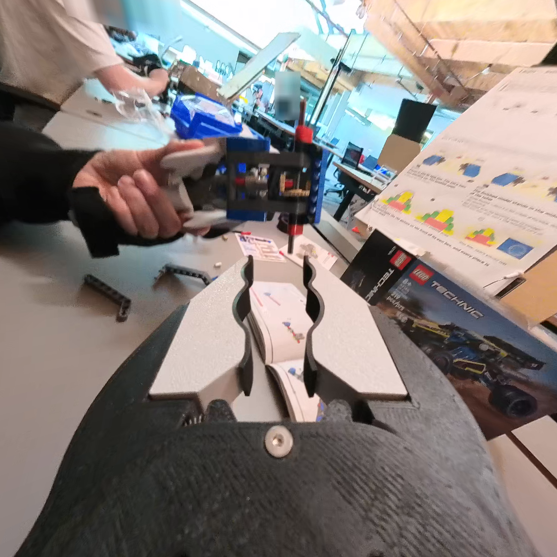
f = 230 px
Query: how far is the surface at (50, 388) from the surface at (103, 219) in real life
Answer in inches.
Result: 5.1 inches
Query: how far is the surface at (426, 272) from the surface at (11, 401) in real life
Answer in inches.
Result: 15.2 inches
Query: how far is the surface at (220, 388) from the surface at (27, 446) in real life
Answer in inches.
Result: 6.5 inches
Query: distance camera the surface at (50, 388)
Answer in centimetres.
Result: 16.3 centimetres
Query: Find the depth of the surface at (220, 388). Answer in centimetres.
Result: 6.7 centimetres
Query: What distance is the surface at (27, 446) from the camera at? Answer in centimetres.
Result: 13.9 centimetres
